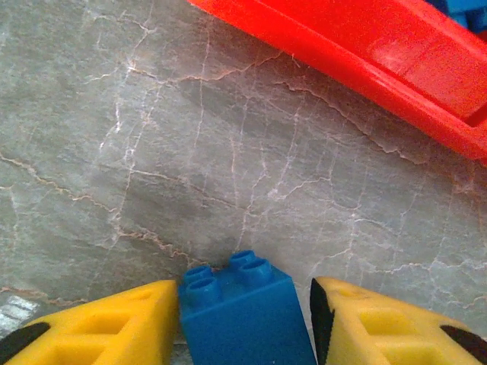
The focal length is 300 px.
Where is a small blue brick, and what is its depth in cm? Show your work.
Location: (240, 318)
Endpoints: (186, 335), (297, 302)
Size in the image = √((297 − 186)² + (335 − 302)²) = 116 px
Actual size ≈ 3.2 cm
Depth = focal length × actual size ÷ size in the image = 300 × 3.2 ÷ 116 = 8.3 cm
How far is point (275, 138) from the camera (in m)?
0.116
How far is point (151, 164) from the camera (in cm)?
10.5
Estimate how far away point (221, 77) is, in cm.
11.3
